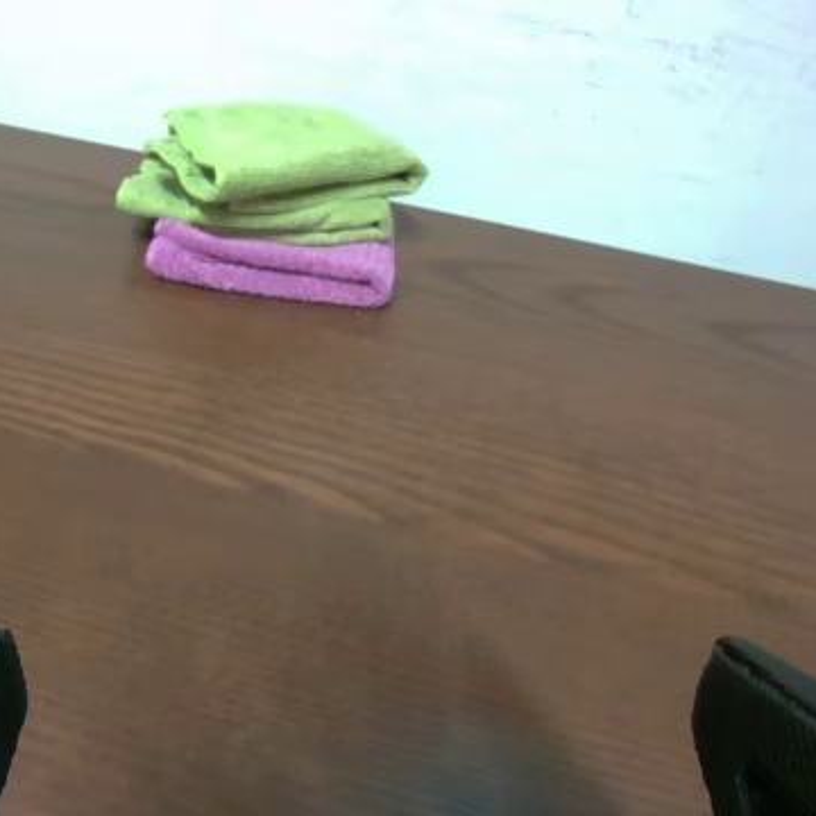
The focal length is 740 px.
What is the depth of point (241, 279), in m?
0.453
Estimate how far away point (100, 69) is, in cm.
62.5
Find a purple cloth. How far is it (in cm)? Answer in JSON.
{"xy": [341, 273], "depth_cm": 45.4}
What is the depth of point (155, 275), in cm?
45.9
